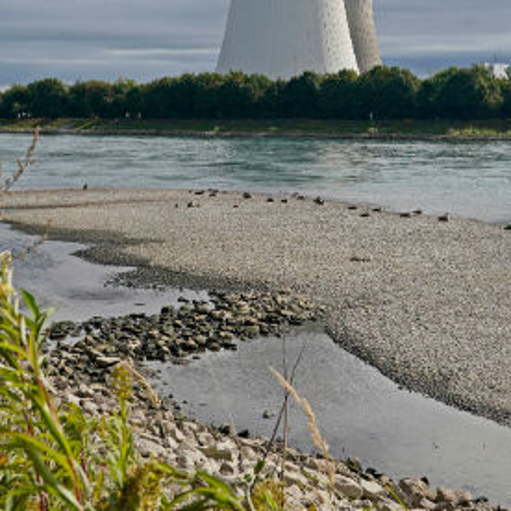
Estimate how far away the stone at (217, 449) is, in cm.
545.7
